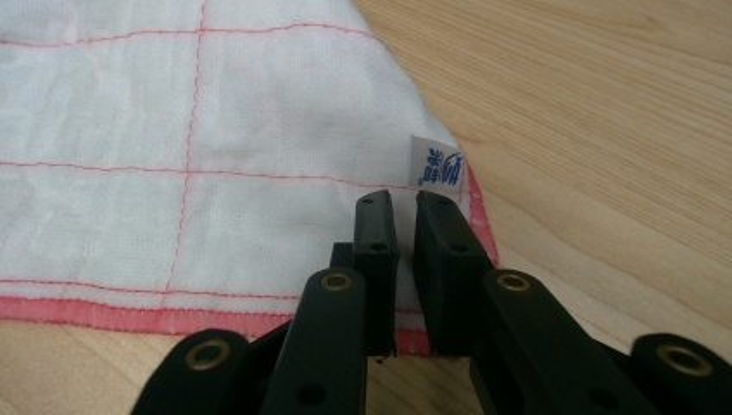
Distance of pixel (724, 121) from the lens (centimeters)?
~13.4 cm

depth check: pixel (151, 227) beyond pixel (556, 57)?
No

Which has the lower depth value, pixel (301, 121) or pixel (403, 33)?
Pixel (301, 121)

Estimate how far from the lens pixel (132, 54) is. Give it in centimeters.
~14.1 cm

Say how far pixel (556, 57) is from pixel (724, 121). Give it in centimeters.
~6.2 cm

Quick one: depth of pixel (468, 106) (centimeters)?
~13.6 cm

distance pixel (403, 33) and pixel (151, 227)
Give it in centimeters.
~11.7 cm

